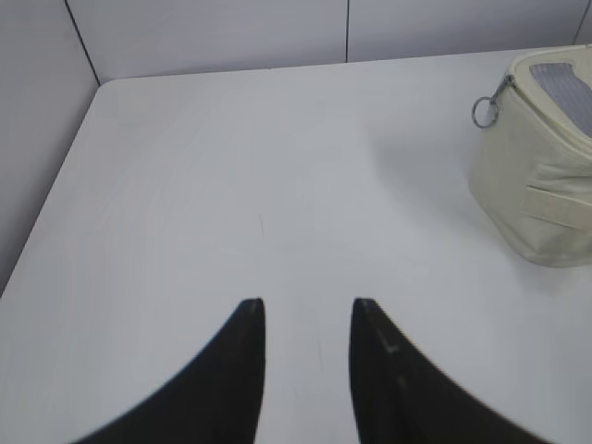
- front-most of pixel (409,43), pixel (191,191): Pixel (191,191)
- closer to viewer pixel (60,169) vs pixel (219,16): Pixel (60,169)
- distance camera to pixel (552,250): 40.5 centimetres
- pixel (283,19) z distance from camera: 66.9 centimetres
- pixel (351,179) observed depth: 51.8 centimetres
